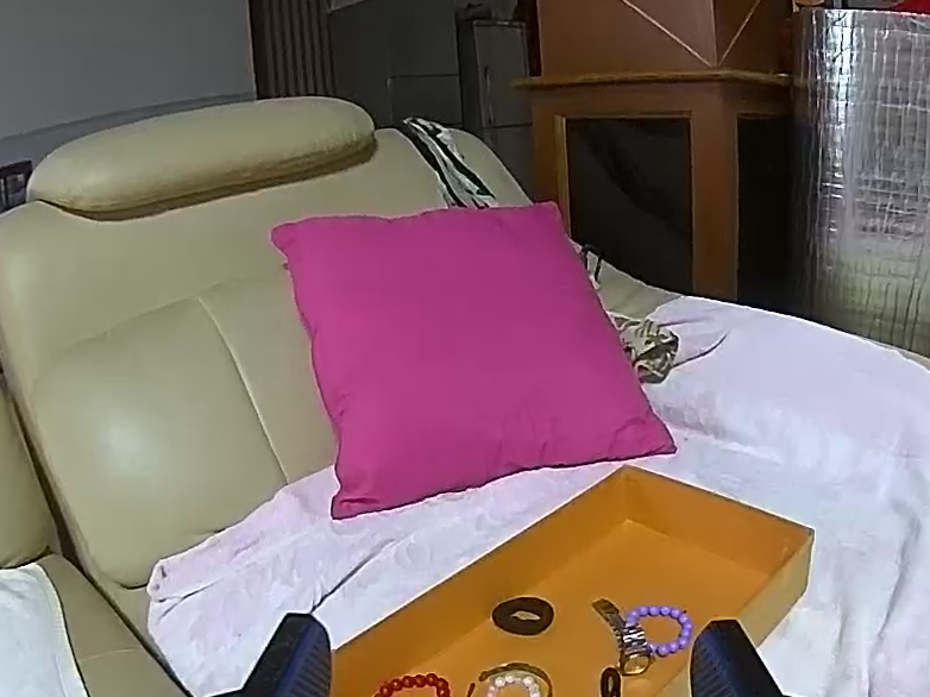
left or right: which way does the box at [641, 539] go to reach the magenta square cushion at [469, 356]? Left
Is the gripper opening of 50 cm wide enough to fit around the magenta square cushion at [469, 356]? Yes
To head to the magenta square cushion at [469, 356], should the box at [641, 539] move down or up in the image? Up
